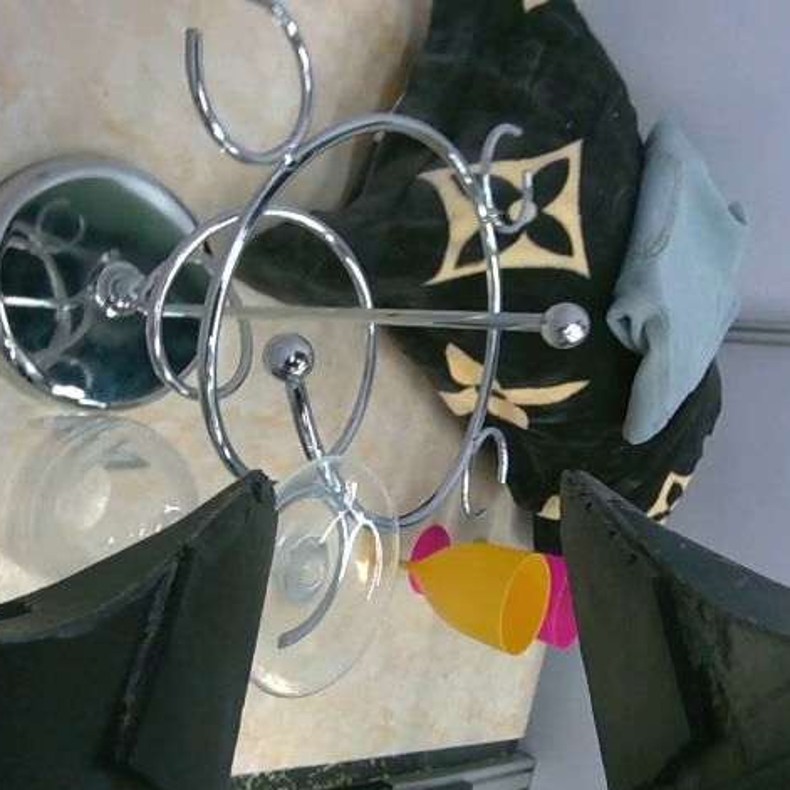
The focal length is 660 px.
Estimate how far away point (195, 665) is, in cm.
9.7
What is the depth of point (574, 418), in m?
0.627
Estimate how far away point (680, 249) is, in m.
0.552
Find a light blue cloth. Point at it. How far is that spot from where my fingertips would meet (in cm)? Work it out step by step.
Where the fingertips would meet: pixel (418, 488), depth ~ 14.9 cm
Light blue cloth: pixel (676, 302), depth ~ 53.6 cm
Forward = object depth - fingertip depth = 53.6 - 14.9 = 38.7 cm
Right of the fingertips ~ 21.4 cm
Down from the fingertips ~ -10.2 cm
Distance = sqrt(forward**2 + right**2 + down**2) = sqrt(38.7**2 + 21.4**2 + (-10.2)**2) = 45.4 cm
